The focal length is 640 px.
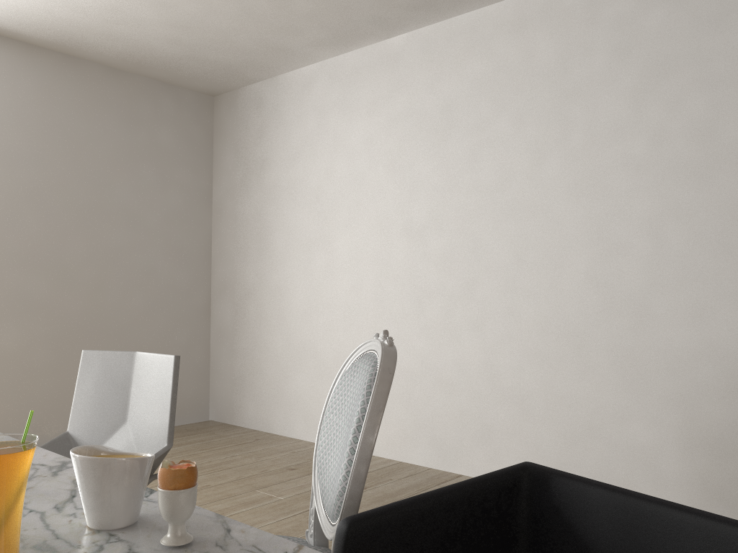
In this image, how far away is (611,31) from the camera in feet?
9.22

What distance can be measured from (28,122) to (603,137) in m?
3.17

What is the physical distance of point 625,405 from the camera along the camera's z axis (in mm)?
2723

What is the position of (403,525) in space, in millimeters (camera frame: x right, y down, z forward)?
(54, 396, 1014)

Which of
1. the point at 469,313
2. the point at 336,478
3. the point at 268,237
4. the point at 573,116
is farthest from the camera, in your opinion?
the point at 268,237

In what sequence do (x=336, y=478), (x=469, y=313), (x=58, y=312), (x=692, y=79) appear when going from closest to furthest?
(x=336, y=478) → (x=692, y=79) → (x=469, y=313) → (x=58, y=312)

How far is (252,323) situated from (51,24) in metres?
2.12

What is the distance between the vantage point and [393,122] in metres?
3.60

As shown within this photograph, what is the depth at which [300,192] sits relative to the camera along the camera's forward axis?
13.4 feet

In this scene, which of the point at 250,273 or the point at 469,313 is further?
the point at 250,273

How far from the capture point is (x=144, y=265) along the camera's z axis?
4.28 meters

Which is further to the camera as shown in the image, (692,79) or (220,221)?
(220,221)

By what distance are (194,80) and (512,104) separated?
232cm

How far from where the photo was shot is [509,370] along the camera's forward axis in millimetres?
3084

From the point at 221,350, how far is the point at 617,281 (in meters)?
2.84

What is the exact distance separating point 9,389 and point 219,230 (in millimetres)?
1698

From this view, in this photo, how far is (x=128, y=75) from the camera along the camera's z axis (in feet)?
13.8

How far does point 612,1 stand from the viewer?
9.23ft

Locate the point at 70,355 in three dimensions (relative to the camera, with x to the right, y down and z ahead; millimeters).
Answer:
(-1820, 481, 3893)

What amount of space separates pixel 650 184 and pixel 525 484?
1923mm

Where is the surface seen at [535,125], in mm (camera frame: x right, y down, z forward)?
(792, -717, 3034)

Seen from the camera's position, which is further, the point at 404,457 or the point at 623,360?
the point at 404,457

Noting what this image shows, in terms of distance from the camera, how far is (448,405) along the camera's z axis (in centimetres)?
331
